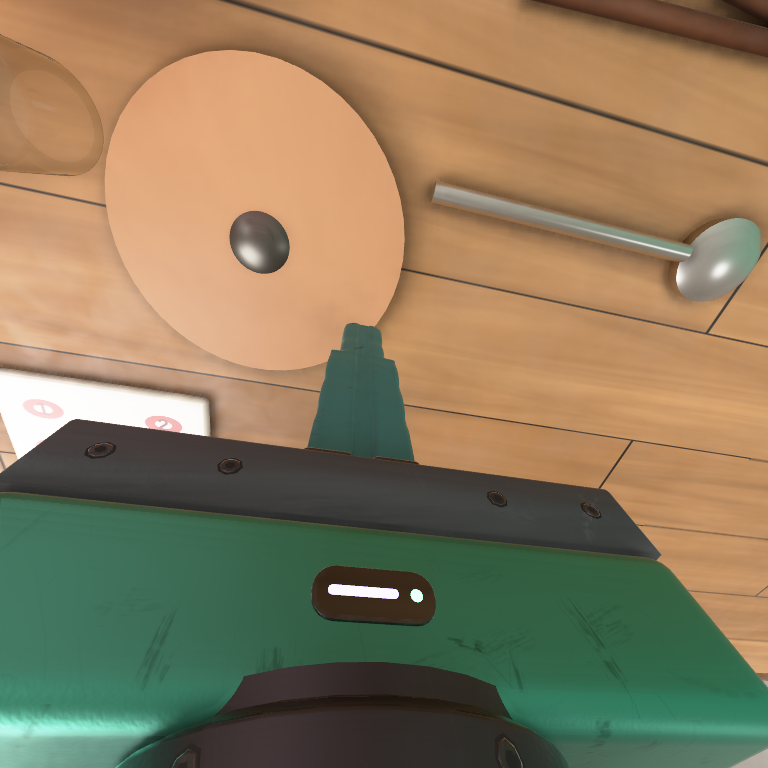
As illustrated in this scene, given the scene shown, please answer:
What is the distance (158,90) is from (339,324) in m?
0.154

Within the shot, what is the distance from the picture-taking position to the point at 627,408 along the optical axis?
307mm

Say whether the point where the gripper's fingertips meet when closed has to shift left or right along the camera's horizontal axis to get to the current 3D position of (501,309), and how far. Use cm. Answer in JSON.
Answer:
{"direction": "right", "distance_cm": 10.4}

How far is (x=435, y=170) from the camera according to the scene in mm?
212

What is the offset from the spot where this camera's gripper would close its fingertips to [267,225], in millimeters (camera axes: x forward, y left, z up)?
(-6, 54, 69)

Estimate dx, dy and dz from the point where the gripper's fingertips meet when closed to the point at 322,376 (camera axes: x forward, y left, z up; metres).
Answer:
(0.070, 0.036, -0.019)

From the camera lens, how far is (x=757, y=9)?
0.583 ft

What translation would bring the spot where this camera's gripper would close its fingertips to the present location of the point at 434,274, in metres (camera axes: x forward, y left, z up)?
(0.036, -0.051, 0.053)

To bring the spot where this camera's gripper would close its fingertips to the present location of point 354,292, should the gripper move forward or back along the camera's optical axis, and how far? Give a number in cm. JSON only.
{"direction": "forward", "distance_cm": 2.3}

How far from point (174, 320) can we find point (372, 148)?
0.170 metres

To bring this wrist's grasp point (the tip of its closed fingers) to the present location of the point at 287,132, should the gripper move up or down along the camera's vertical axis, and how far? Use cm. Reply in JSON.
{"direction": "up", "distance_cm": 11.3}

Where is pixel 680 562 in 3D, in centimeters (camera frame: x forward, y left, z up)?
(42.6, -37.3, -22.4)

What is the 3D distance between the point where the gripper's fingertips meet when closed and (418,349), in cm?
7.6

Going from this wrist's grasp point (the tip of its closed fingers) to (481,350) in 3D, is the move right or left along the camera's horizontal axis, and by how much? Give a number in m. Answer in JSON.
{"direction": "right", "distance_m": 0.093}

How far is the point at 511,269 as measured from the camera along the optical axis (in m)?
0.243

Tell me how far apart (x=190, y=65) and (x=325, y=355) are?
6.73 inches

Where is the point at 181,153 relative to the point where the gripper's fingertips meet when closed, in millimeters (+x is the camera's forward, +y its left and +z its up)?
(-18, 98, 103)

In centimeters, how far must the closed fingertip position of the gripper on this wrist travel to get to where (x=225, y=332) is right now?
10.3

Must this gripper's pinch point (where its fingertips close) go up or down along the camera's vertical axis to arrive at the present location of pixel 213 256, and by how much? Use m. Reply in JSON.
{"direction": "up", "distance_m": 0.055}

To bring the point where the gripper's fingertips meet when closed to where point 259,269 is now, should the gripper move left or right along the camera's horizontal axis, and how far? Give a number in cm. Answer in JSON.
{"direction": "left", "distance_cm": 6.4}
